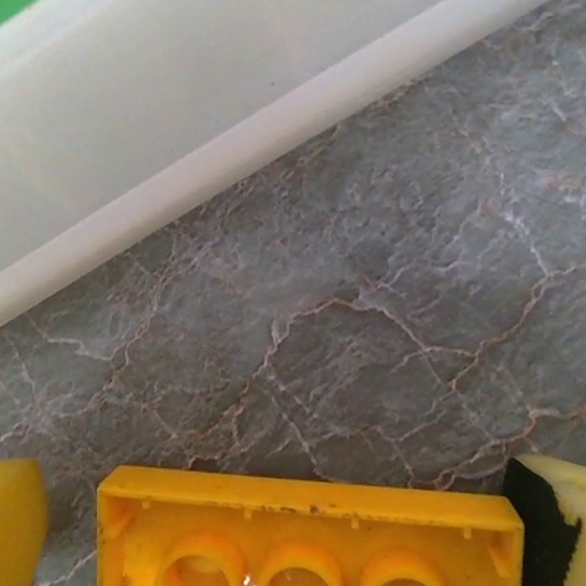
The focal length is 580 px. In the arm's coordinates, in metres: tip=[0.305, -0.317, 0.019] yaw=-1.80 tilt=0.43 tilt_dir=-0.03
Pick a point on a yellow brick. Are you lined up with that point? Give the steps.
Yellow brick: pixel (306, 552)
Spot straight below the gripper: (276, 488)
Offset right in the picture ≈ 0.005 m
Offset up in the picture ≈ -0.007 m
Picture right, in the arm's axes = (cos(yaw), sin(yaw)) = (cos(-1.80), sin(-1.80)) = (-0.227, -0.974)
Picture up, in the arm's axes = (-sin(yaw), cos(yaw)) = (0.974, -0.227)
Move = offset right · picture right + offset up · picture up = 0.005 · (-0.227, -0.974) + (-0.007) · (0.974, -0.227) = (-0.008, -0.003) m
Goal = tip + move = (0.305, -0.317) + (-0.008, -0.003) = (0.297, -0.320) m
Length of the move = √((-0.008)² + (-0.003)²) = 0.009 m
Lined up (within 0.02 m)? 0.009 < 0.02, so yes
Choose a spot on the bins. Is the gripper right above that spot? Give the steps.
Bins: pixel (174, 112)
Spot straight below the gripper: (276, 488)
Offset right in the picture ≈ -0.006 m
Offset up in the picture ≈ 0.053 m
Picture right, in the arm's axes = (cos(yaw), sin(yaw)) = (cos(-1.80), sin(-1.80)) = (-0.227, -0.974)
Picture up, in the arm's axes = (-sin(yaw), cos(yaw)) = (0.974, -0.227)
Move = offset right · picture right + offset up · picture up = -0.006 · (-0.227, -0.974) + 0.053 · (0.974, -0.227) = (0.053, -0.006) m
Goal = tip + move = (0.305, -0.317) + (0.053, -0.006) = (0.358, -0.323) m
Length of the move = √(0.053² + (-0.006)²) = 0.053 m
Lined up (within 0.02 m)? 0.053 ≥ 0.02, so no
